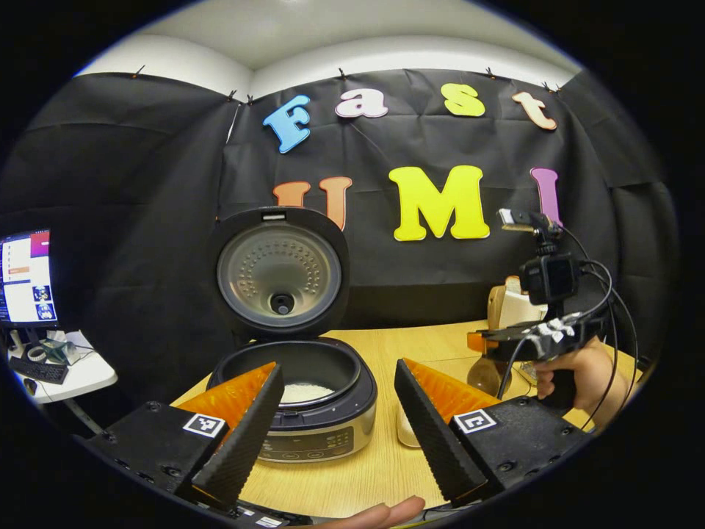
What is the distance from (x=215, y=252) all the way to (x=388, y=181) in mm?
652

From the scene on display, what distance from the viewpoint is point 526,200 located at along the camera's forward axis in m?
0.64

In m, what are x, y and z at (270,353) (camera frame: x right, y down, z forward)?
(-0.128, 0.161, 0.329)

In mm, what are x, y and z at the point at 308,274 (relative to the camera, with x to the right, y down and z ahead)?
(-66, 17, 346)

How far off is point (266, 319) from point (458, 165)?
0.79 metres

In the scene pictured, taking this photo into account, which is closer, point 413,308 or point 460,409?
point 460,409

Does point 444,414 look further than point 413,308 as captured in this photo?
No

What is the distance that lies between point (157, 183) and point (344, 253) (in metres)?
0.84

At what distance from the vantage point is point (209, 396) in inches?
3.21

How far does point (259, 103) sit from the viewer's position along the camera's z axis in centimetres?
84.1

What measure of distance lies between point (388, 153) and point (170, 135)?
0.91 m

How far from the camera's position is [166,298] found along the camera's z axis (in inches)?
25.40

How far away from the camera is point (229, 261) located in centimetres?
29.8

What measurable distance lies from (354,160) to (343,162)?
0.04 m

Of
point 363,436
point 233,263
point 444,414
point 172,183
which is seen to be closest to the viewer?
point 444,414

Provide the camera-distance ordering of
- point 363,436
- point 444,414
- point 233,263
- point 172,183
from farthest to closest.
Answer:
point 172,183 > point 233,263 > point 363,436 > point 444,414

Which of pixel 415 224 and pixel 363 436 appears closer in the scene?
pixel 363 436

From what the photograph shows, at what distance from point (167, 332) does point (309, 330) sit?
68.8 cm

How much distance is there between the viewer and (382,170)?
0.76m

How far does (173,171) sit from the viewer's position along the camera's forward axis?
2.142 feet

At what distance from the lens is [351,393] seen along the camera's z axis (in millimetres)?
220

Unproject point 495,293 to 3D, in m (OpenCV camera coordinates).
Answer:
(0.485, 0.109, 0.680)

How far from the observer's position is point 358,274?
0.81 metres
